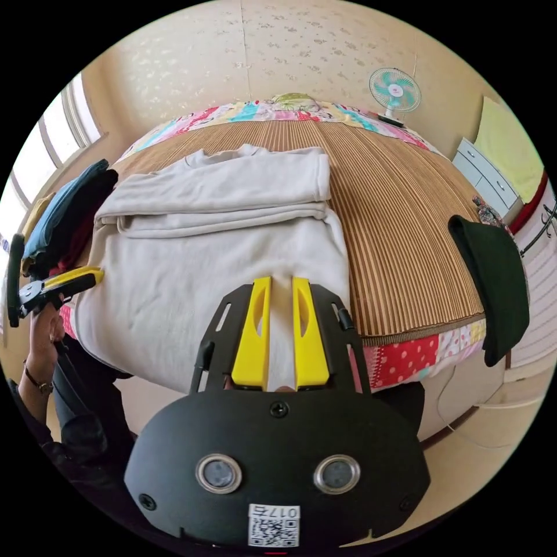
In the depth comparison of the surface at 392,168 and the surface at 378,246, the closer one is the surface at 378,246.
Of the surface at 378,201 and the surface at 400,271, the shallower in depth is the surface at 400,271.
A straight line from the surface at 396,325 to the surface at 378,246 would be 119 mm long.
The surface at 396,325 is at a depth of 167 mm.
From the lens, the surface at 409,189 is about 295 mm away.
